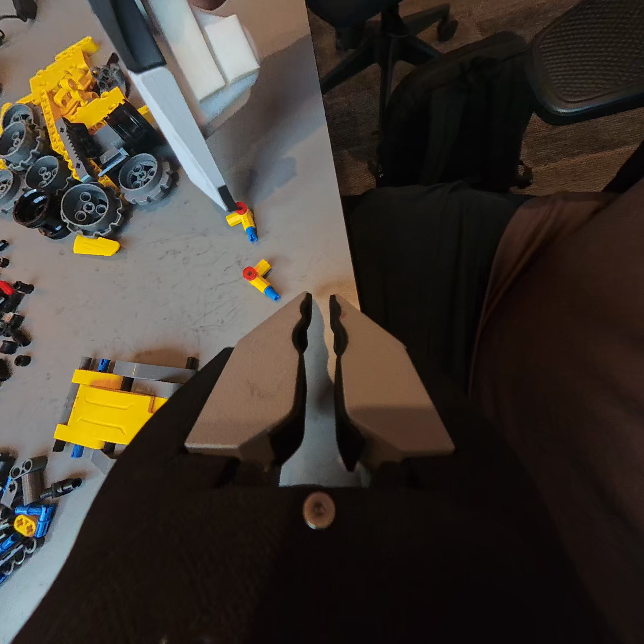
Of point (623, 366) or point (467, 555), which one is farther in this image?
point (623, 366)

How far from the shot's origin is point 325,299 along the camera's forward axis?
6.16 inches

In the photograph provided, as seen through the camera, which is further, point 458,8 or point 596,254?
point 458,8

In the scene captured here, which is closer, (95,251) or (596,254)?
(596,254)

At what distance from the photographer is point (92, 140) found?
20.3 centimetres

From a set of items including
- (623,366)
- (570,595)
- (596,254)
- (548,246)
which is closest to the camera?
(570,595)

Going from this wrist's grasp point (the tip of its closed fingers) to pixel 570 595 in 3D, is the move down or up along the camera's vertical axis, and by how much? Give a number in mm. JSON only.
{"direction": "down", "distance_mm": 59}

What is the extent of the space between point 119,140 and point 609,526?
35.3 cm

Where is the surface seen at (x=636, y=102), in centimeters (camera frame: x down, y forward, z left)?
(-13.1, 16.1, -18.8)

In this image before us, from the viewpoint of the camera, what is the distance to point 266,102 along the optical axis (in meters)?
0.20

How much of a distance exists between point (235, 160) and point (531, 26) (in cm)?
148.7

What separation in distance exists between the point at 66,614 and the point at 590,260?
0.24m

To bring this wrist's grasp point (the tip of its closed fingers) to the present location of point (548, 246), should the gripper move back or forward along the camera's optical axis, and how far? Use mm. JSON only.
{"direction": "forward", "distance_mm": 66}

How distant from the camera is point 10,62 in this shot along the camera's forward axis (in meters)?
0.28

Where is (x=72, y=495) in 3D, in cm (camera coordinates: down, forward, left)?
(9.9, 15.4, 14.2)

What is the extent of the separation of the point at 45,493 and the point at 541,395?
0.951 ft

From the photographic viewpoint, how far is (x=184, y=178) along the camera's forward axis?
0.20m

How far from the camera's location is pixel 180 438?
6.6 cm

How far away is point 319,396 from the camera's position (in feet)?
0.47

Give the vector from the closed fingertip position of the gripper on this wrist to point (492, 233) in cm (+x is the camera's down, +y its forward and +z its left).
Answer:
(-6.1, 8.1, -14.8)

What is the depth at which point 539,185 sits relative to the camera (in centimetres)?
83.8

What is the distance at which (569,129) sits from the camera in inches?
33.99

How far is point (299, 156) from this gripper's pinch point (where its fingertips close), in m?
0.10

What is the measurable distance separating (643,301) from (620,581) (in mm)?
129

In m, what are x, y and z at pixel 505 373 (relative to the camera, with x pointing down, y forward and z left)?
(0.035, 0.186, -0.126)

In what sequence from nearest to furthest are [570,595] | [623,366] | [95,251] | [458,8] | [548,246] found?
[570,595], [623,366], [95,251], [548,246], [458,8]

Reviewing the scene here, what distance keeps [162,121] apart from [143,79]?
16 millimetres
